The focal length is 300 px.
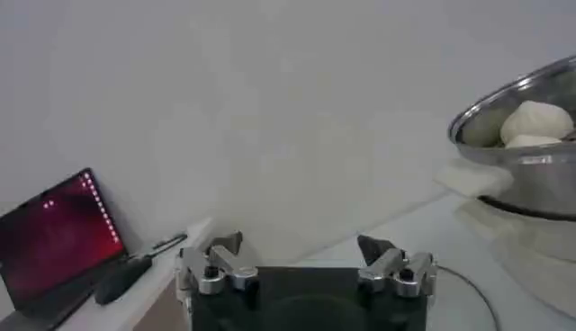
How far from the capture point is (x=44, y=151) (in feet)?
2.495

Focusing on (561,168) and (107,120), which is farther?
(107,120)

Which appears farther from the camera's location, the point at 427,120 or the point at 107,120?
the point at 107,120

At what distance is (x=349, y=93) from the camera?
641 millimetres

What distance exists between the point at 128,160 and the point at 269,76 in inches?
16.24

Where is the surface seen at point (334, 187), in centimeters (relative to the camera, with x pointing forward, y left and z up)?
(70.2, -11.4, -5.1)

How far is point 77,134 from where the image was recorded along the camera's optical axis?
739mm

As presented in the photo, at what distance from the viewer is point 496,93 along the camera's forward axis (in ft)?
1.431

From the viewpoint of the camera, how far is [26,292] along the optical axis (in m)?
0.795

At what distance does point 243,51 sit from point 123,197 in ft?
1.579

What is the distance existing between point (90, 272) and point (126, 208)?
184mm

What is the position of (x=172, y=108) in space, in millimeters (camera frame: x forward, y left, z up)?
(696, 267, 135)

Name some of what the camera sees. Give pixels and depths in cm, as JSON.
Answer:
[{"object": "laptop", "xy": [53, 238], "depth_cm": 77.5}]

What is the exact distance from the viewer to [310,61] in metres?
0.633

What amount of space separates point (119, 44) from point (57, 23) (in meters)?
0.155

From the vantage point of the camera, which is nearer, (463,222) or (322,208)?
(463,222)

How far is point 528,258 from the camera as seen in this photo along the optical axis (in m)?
0.325

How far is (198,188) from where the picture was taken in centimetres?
73.9
